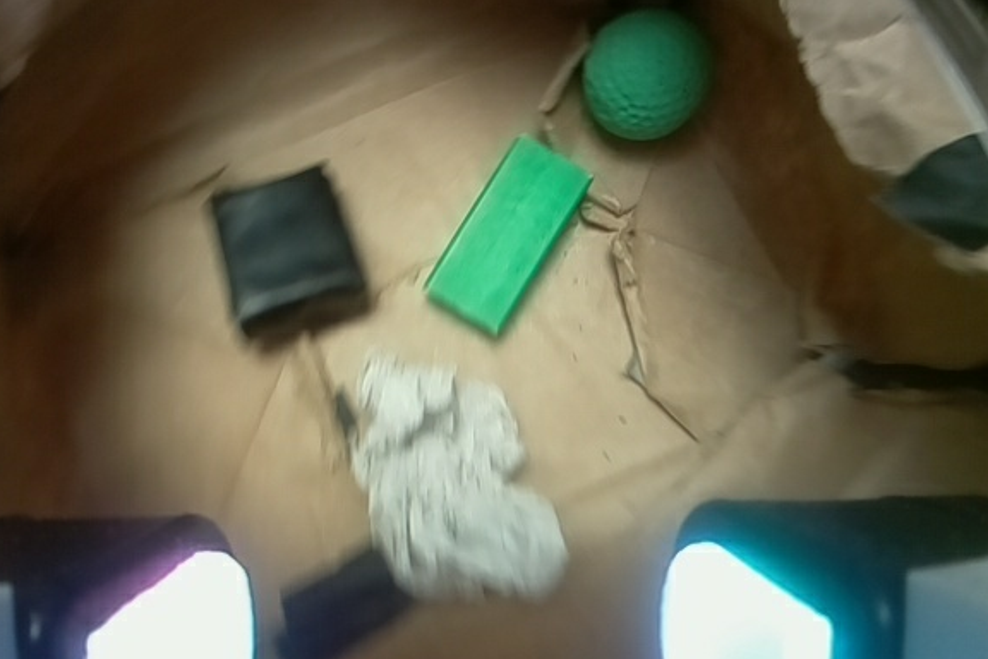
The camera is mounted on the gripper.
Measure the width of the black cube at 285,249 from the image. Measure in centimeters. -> Roughly 4.0 cm.
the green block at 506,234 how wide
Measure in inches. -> I'd estimate 1.2 in.
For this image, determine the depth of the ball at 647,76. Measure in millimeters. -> 174 mm, roughly.
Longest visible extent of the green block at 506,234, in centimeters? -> Around 6.5 cm long.
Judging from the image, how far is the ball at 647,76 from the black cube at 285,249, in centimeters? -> Estimated: 12.6 cm.
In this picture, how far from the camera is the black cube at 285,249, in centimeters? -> Around 17.4 cm.
